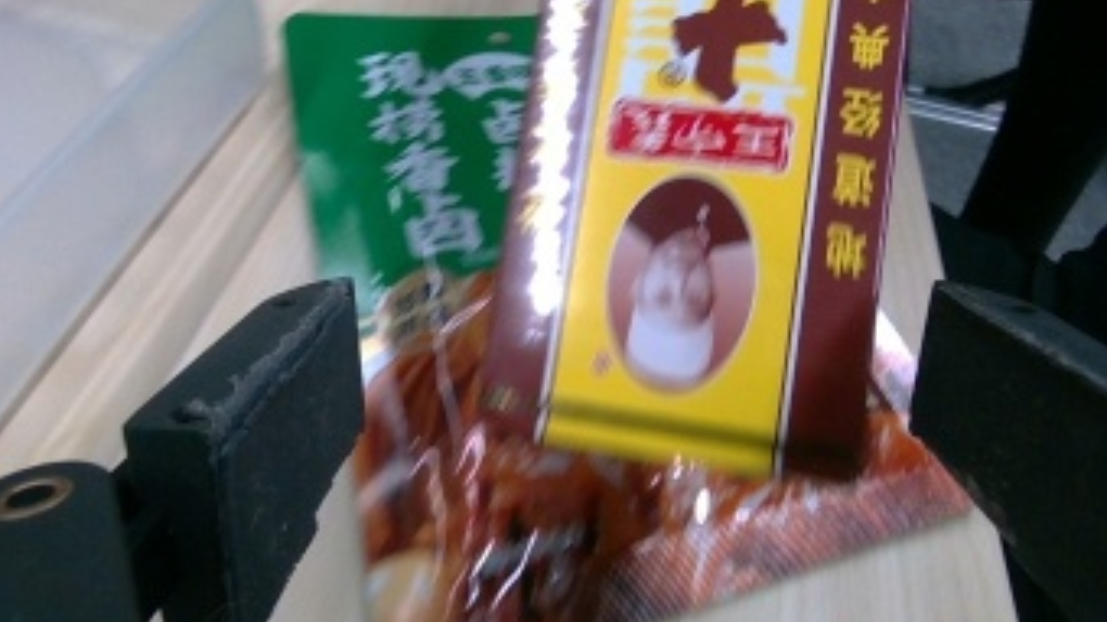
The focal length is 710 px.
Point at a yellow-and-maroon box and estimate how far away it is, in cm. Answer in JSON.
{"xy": [688, 284], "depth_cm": 11.8}
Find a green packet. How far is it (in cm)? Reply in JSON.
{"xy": [405, 86], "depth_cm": 25.4}
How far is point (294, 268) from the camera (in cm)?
21.3
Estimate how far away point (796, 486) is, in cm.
17.9
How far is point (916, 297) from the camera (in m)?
0.237
